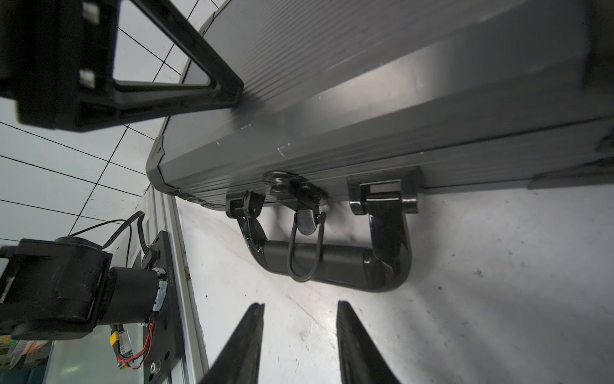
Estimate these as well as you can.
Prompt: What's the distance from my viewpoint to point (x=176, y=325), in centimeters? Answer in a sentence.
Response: Relative to the camera, point (x=176, y=325) sits at a depth of 25.2 cm.

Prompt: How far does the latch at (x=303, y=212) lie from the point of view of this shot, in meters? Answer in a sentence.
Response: The camera sees the latch at (x=303, y=212) at a depth of 0.159 m.

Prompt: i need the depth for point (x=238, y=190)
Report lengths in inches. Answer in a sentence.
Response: Point (x=238, y=190) has a depth from the camera of 7.1 in.

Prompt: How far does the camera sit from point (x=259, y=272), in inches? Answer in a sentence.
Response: In camera coordinates, point (x=259, y=272) has a depth of 8.4 in.

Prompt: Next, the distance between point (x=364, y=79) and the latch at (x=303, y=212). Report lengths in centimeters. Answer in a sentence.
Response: The actual distance between point (x=364, y=79) and the latch at (x=303, y=212) is close to 9.8 cm.

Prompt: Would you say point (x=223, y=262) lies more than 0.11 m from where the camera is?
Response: Yes.

